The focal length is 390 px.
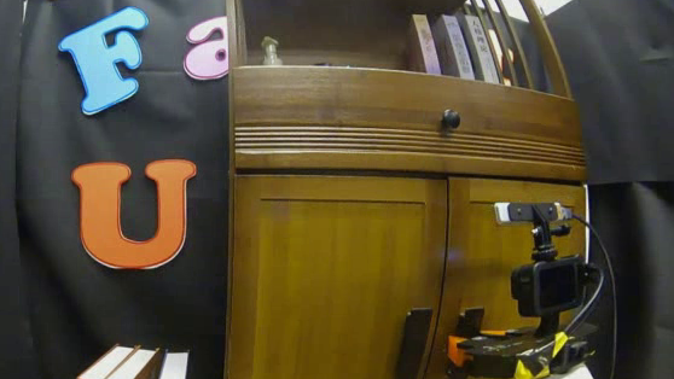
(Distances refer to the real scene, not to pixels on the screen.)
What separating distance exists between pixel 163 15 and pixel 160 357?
989mm

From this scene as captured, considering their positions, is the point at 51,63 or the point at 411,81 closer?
the point at 411,81

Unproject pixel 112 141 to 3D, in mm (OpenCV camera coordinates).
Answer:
(-543, -150, 839)

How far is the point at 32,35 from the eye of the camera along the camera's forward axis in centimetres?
78.2

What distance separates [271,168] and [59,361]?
0.87 meters

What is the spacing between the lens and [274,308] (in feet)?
1.47

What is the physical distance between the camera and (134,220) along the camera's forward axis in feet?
2.73

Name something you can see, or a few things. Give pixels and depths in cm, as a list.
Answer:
- double-door shoe cabinet (387,144): 48.3 cm
- small round knob (449,118): 48.4 cm

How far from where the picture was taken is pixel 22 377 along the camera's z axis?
602 millimetres

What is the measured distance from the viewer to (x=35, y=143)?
76.1 centimetres

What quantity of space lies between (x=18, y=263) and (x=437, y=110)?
96.1 centimetres

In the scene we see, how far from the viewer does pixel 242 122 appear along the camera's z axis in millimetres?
454

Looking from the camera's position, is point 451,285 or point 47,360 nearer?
point 451,285

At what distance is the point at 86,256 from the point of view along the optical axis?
78.0cm

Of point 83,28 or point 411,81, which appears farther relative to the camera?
point 83,28

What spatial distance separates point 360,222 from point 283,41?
0.58 metres

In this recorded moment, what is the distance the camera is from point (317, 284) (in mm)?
460

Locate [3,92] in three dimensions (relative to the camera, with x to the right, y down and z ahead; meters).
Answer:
(-0.786, -0.320, 0.670)
